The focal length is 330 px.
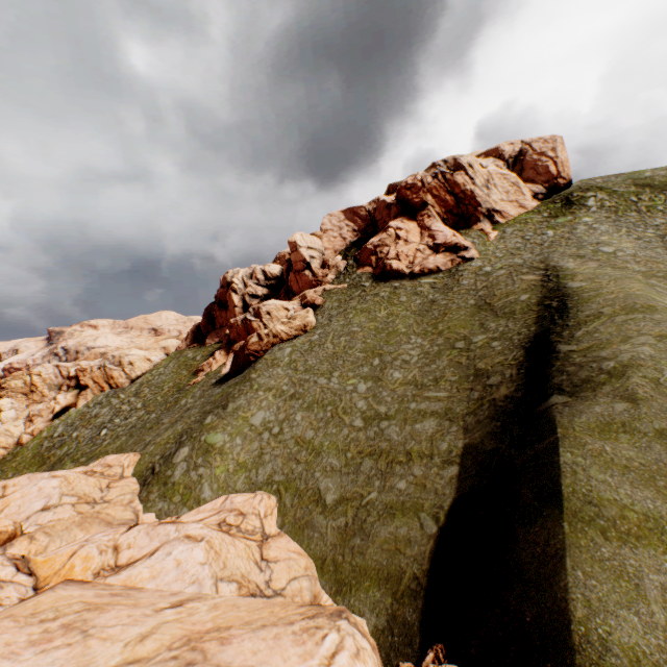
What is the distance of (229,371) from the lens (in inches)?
1647

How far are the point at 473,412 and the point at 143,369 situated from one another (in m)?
57.8

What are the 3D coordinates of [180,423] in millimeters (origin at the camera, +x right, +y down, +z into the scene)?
(-14485, 8553, 31641)

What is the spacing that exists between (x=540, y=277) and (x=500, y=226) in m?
18.2

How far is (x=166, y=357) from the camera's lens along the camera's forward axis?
59.6 metres

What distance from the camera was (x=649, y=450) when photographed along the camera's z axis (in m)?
10.6

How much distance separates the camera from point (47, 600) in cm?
995

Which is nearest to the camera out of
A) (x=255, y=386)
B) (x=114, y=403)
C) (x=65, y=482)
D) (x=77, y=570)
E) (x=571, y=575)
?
(x=571, y=575)

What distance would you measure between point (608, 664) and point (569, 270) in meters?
29.0

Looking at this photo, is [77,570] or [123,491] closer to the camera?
[77,570]

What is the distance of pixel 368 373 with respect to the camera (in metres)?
28.4

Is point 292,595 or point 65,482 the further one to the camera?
point 65,482

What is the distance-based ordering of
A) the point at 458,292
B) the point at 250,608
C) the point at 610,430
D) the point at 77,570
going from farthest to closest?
1. the point at 458,292
2. the point at 77,570
3. the point at 610,430
4. the point at 250,608

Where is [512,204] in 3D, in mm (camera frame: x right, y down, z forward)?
(24670, -17765, 46031)

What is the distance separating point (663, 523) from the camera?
8.98 metres

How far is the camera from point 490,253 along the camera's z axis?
3916cm

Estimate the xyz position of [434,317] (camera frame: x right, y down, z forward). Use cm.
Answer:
(974, -157, 3231)

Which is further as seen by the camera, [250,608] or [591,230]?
[591,230]

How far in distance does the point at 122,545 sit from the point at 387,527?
39.7ft

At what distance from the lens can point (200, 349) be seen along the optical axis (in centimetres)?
5681

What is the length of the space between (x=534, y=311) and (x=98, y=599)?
93.2 feet

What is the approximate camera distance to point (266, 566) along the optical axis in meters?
15.4

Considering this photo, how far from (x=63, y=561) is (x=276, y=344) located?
80.8 ft
